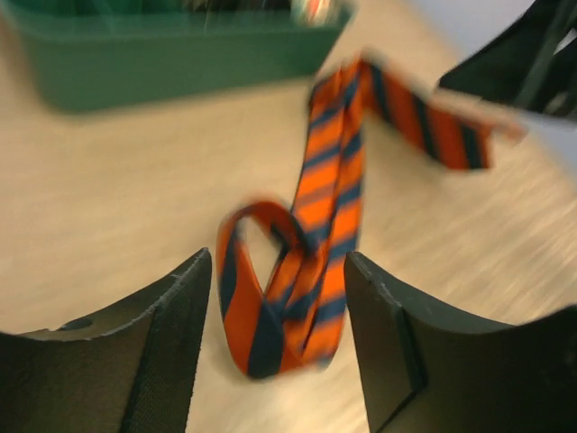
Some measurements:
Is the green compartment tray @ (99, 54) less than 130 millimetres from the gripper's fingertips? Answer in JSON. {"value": false}
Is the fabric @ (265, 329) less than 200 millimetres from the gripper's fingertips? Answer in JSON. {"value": true}
